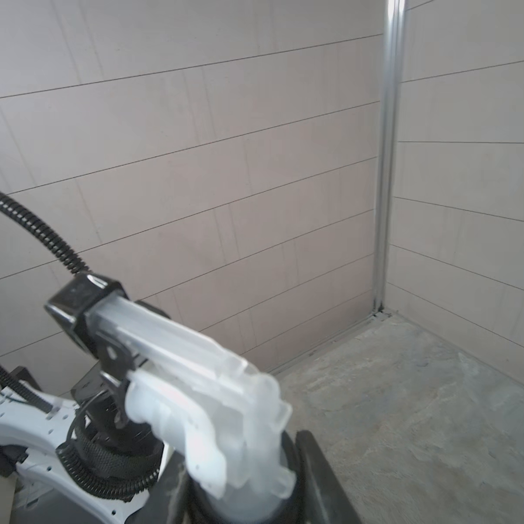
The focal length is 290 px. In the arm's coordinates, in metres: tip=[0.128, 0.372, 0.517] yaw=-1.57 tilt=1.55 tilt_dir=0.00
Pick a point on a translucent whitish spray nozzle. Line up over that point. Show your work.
Translucent whitish spray nozzle: pixel (201, 385)
Going straight down, the gripper lands at: (246, 445)
Offset right in the picture ≈ -0.009 m
Offset up in the picture ≈ 0.004 m
Picture right, in the arm's axes = (cos(yaw), sin(yaw)) = (cos(-1.57), sin(-1.57)) = (0.001, -1.000)
Picture up, in the arm's axes = (-sin(yaw), cos(yaw)) = (1.000, 0.001)
Move = offset right × picture right + offset up × picture up = -0.009 × (0.001, -1.000) + 0.004 × (1.000, 0.001) = (0.004, 0.009) m
New position = tip + move = (0.128, 0.372) + (0.004, 0.009) = (0.132, 0.381) m
Distance to move = √(0.004² + 0.009²) = 0.010 m
Lined up already (within 0.02 m)? 0.010 < 0.02, so yes
